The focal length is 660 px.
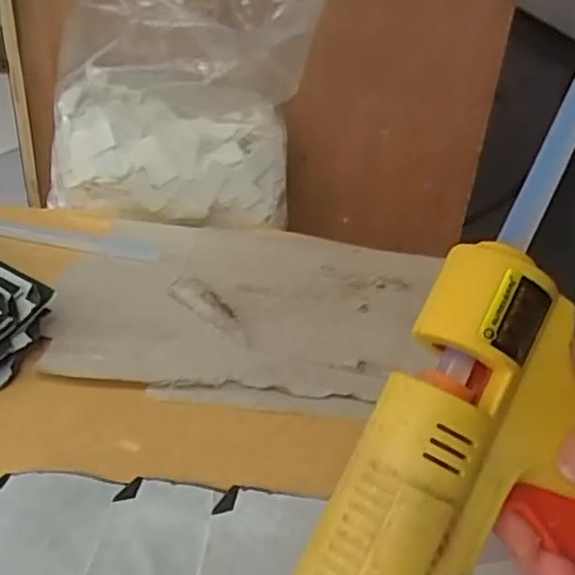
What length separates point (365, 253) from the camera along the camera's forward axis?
52.1 cm

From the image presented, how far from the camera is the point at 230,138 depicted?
52.0 cm

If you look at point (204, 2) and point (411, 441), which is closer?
point (411, 441)

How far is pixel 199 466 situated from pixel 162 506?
1.42 inches

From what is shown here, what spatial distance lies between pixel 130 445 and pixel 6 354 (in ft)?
0.30

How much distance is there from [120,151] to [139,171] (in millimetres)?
19

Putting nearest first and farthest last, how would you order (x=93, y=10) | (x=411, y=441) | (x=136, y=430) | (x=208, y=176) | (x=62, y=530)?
1. (x=411, y=441)
2. (x=62, y=530)
3. (x=136, y=430)
4. (x=93, y=10)
5. (x=208, y=176)

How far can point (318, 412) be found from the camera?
14.24 inches

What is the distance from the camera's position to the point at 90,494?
295 mm

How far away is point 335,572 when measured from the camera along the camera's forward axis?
0.649 ft

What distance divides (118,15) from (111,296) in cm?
18.4

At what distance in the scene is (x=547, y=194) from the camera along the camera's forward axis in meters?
0.25

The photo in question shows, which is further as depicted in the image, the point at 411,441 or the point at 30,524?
the point at 30,524

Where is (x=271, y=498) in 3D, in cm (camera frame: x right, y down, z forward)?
(-0.7, 9.7, 29.8)

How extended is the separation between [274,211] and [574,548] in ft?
1.20

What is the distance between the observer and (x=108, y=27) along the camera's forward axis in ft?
1.51

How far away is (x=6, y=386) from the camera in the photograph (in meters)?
0.36

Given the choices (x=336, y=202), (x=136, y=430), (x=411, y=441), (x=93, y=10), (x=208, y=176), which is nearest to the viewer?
(x=411, y=441)

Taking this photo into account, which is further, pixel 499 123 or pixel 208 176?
pixel 499 123

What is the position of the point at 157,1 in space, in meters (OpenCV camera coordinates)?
(-0.082, -0.180, 0.427)

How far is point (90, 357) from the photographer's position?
1.244ft

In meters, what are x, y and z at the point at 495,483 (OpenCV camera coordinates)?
(0.070, 0.066, 0.218)

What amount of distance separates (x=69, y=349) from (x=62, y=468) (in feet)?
0.30
